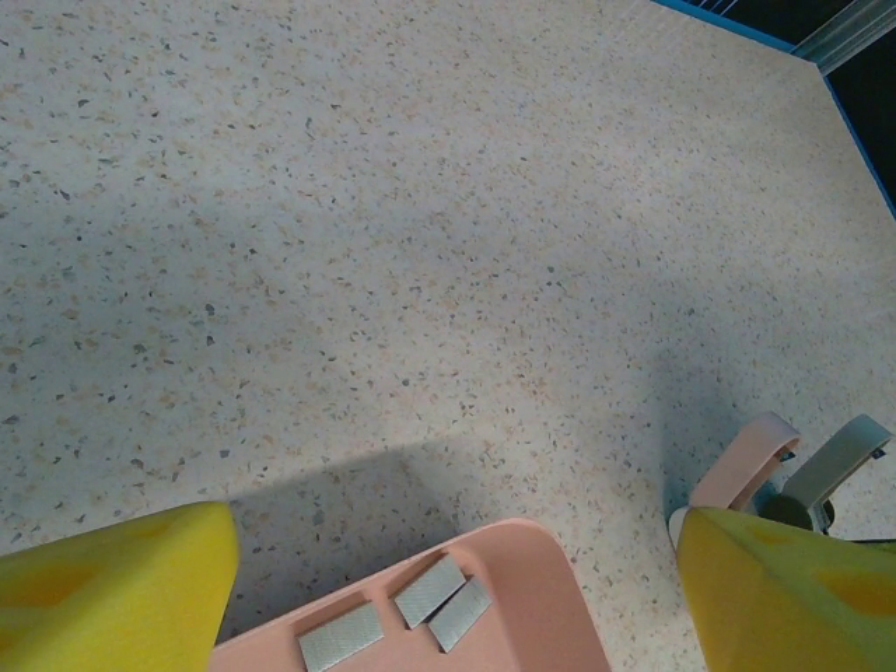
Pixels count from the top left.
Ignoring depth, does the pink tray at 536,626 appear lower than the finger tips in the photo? yes
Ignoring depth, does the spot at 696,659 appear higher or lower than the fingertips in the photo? lower
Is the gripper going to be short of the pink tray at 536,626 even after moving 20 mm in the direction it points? yes
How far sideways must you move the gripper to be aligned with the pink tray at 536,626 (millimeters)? right: 29 mm
